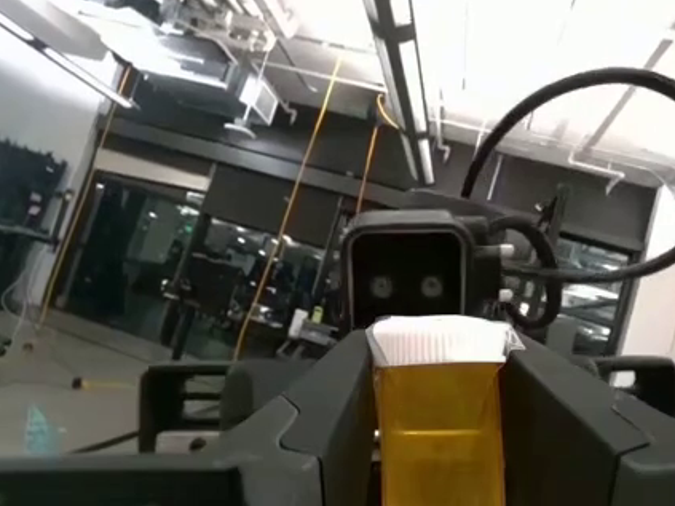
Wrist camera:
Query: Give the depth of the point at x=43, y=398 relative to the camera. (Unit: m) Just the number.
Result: 3.57
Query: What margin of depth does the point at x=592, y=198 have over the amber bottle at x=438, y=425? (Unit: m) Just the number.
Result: 4.97
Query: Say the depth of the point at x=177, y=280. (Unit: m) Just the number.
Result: 5.26
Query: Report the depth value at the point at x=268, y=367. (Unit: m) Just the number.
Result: 0.17
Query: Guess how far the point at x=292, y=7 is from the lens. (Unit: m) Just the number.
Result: 3.81
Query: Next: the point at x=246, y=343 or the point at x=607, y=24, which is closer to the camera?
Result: point at x=607, y=24
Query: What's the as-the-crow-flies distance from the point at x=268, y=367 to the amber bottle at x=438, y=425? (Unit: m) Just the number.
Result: 0.09
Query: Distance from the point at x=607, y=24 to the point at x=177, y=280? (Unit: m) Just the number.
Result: 4.25
